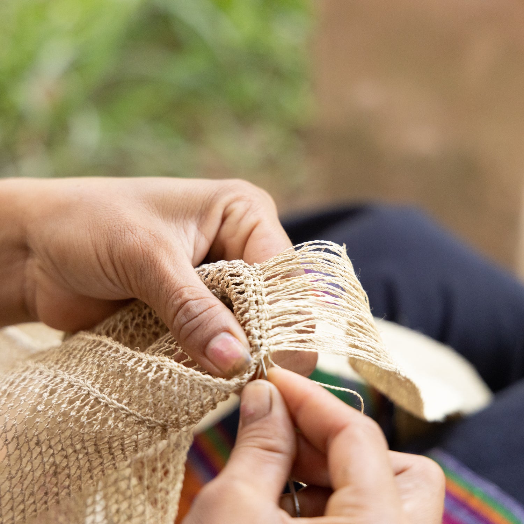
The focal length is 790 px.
Q: Less than 10 centimetres between the lens and the metal needle at (290, 479)?
A: No.
Q: What's the camera's distance to the spot at (0, 406)? Answer in a sentence.
A: That's 34.7 centimetres.
Q: I want to know how far the spot at (63, 409) is from the metal needle at (290, 479). Tell me briefly.
A: Around 9.9 centimetres, point to point.
Q: From the camera's viewpoint, is the spot at (63, 409) closer in than the spot at (326, 370)?
A: Yes.
